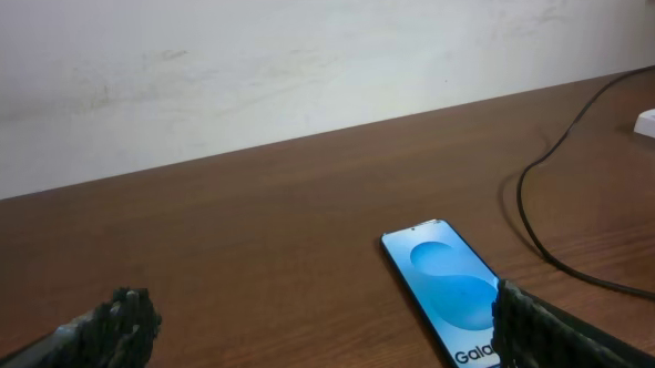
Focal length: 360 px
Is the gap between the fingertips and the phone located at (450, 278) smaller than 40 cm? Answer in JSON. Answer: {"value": true}
